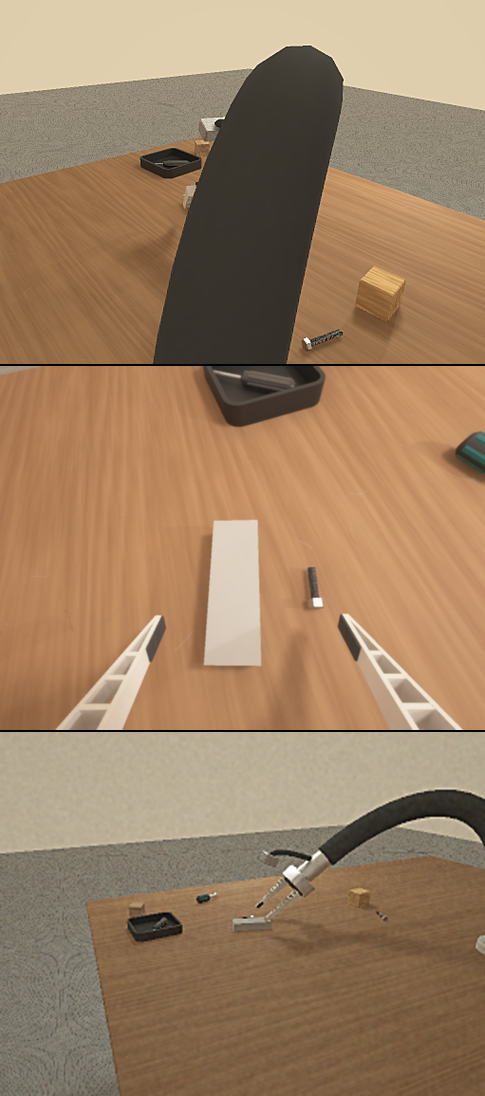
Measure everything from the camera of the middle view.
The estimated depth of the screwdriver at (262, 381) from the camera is 244mm.
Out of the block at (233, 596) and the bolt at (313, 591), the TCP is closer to the block.
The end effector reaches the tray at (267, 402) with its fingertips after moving 18mm right, 126mm up and 167mm forward.
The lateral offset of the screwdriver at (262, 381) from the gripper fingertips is 15mm right.
